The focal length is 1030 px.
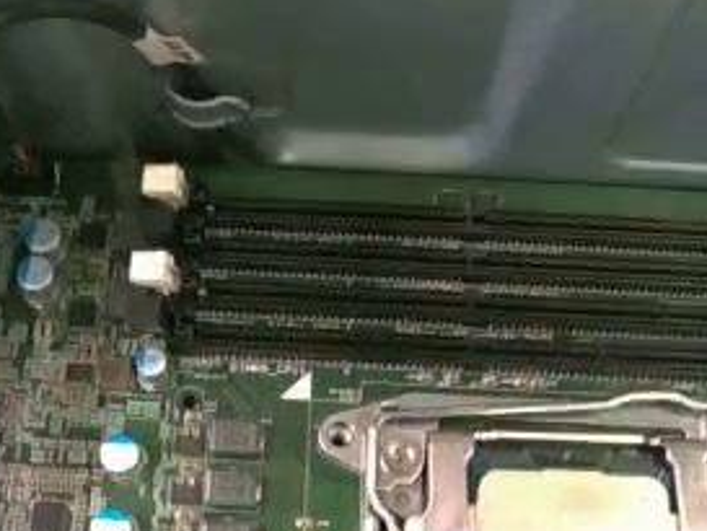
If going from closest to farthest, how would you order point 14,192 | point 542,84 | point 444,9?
point 444,9 < point 542,84 < point 14,192

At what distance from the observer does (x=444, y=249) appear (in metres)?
0.232

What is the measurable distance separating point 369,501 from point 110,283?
0.241 feet

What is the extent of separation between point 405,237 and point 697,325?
67 mm

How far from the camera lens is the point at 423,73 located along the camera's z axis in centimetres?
21.1

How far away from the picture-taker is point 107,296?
8.83 inches

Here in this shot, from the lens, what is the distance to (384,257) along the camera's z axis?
231mm

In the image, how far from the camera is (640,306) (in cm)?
23.0

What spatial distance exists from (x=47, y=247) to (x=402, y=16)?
9.1 cm

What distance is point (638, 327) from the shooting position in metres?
0.229

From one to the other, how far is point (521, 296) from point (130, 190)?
92mm

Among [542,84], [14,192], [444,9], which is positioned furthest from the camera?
[14,192]

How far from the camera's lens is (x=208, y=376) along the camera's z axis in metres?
0.220

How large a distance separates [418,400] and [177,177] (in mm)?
69

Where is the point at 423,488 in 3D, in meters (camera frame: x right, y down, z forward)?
(0.014, 0.045, 0.209)

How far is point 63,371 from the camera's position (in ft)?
0.714

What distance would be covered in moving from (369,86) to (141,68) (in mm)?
48

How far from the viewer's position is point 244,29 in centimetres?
19.8

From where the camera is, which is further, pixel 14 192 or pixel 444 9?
pixel 14 192

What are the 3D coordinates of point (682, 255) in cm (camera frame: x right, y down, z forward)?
(7.4, -0.2, 23.8)

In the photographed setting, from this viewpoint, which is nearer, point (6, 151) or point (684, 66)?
point (684, 66)

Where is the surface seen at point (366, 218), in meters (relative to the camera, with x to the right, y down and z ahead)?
(0.003, -0.011, 0.234)

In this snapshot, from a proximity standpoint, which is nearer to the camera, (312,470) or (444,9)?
(444,9)
